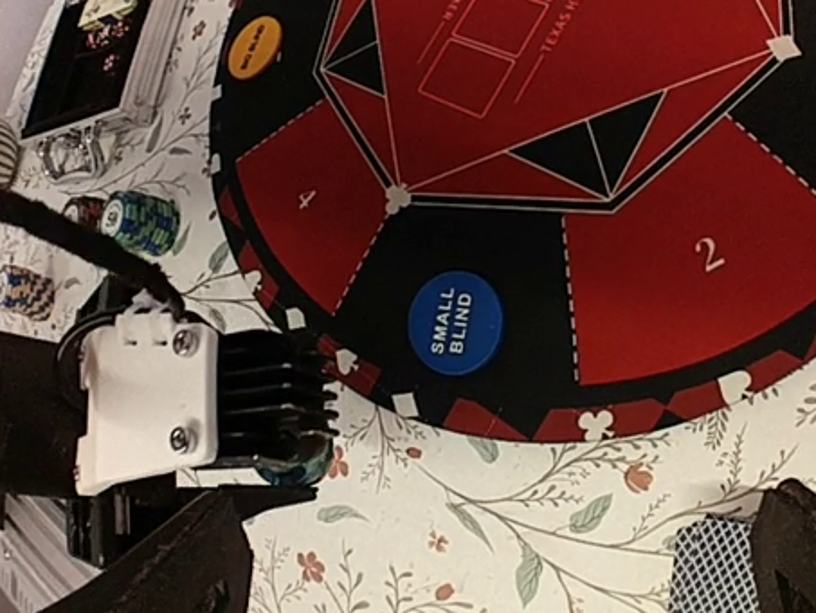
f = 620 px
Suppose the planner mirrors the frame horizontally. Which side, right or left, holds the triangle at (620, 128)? Left
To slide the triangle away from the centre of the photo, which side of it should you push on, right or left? Left
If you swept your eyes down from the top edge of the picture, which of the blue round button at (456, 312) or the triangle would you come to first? The triangle
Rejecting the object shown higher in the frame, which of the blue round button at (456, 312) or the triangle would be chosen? The blue round button
